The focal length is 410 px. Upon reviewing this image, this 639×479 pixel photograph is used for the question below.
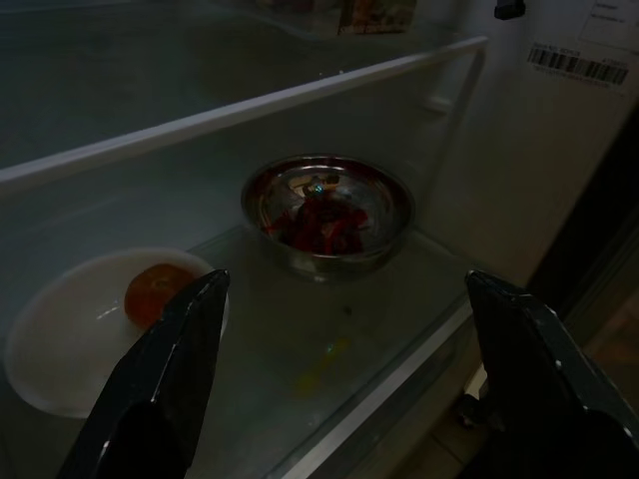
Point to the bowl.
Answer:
[327,213]

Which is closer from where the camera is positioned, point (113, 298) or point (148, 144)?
point (148, 144)

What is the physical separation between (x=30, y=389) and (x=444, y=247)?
1.401 ft

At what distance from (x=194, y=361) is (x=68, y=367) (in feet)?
1.04

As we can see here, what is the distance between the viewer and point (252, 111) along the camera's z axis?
233 mm

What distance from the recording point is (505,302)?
0.289ft

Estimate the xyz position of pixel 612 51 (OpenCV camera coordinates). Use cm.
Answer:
(22.1, -14.3, 31.1)

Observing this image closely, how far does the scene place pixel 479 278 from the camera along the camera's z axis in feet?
0.34

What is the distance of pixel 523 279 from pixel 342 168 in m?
0.24

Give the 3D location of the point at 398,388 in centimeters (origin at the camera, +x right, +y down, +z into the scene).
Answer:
(7.0, 14.0, 37.9)

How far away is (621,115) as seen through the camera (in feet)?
1.07

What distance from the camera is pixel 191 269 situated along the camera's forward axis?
0.37m

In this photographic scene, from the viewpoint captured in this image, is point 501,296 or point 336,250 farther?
point 336,250

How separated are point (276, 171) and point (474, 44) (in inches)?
9.11

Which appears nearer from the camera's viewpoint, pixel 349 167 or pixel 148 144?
pixel 148 144

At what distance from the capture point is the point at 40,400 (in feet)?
0.93

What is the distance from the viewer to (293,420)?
36.7 cm

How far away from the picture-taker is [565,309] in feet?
1.45
